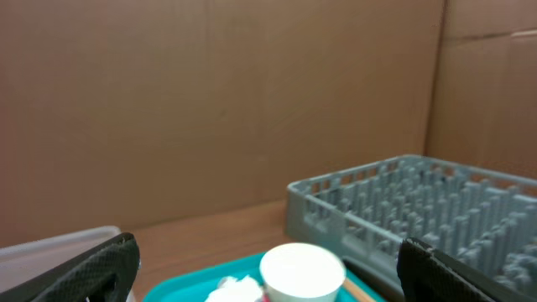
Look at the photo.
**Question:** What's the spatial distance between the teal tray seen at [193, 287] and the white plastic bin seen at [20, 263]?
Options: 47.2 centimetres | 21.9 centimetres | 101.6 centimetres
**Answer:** 21.9 centimetres

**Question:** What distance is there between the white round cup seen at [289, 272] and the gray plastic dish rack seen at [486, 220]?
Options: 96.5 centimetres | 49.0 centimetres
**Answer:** 49.0 centimetres

